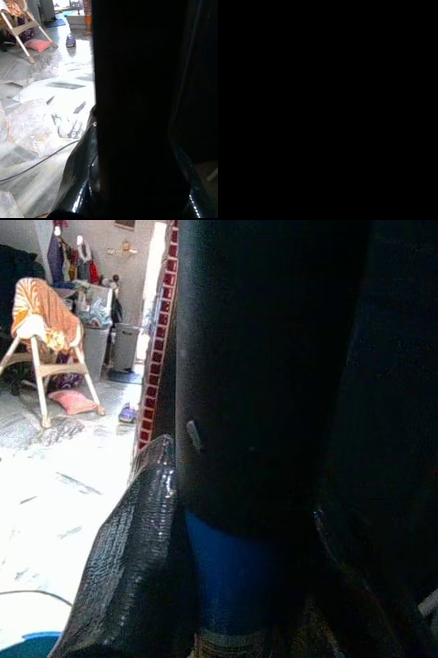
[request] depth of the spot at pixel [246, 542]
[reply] 61 mm
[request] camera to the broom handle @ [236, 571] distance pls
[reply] 62 mm
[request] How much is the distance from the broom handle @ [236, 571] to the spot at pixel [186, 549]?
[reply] 9 mm
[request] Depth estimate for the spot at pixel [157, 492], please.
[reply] 66 mm
